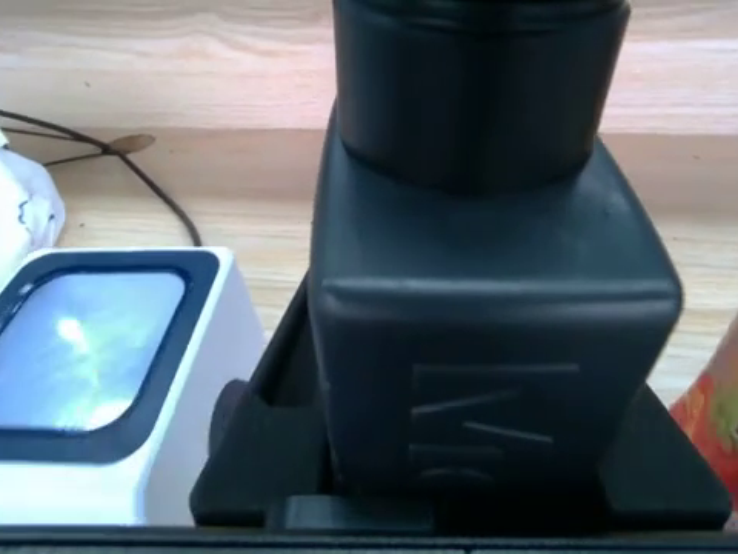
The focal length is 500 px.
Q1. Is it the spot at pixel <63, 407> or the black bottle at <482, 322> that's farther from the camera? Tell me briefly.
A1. I think the spot at pixel <63, 407>.

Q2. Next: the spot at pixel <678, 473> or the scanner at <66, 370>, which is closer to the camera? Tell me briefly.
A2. the spot at pixel <678, 473>

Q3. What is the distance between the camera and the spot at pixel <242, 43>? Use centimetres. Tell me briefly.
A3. I'd say 44.6 cm.

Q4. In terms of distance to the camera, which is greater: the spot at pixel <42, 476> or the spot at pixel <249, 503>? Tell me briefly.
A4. The spot at pixel <42, 476>, by depth.

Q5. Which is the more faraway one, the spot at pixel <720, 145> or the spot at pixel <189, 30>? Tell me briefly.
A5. The more distant is the spot at pixel <189, 30>.

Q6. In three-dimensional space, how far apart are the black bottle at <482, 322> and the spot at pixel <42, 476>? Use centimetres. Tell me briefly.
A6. Close to 15.2 cm.

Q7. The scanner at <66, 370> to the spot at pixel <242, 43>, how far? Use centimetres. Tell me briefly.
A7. Around 36.0 cm, point to point.

